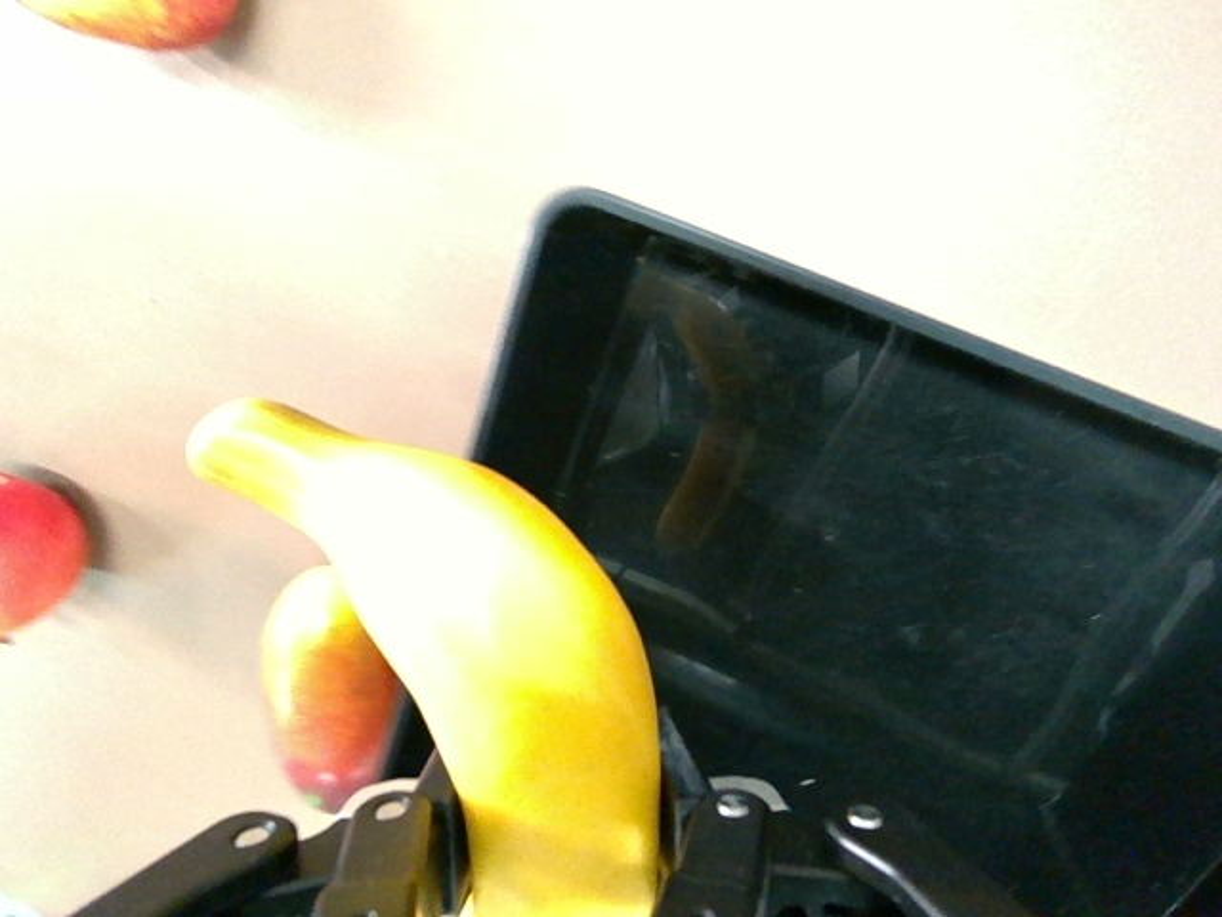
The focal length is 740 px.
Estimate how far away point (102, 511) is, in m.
0.369
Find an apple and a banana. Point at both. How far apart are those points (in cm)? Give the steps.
Apple: at (44, 535), depth ~ 33.9 cm
Banana: at (503, 625), depth ~ 11.5 cm
Gap across the image ~ 24.7 cm
Depth gap = 33.9 - 11.5 = 22.4 cm
Total distance = sqrt(gap across the image**2 + depth gap**2) = sqrt(24.7**2 + 22.4**2) = 33.3 cm
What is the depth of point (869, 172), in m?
0.244
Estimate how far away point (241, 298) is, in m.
0.313
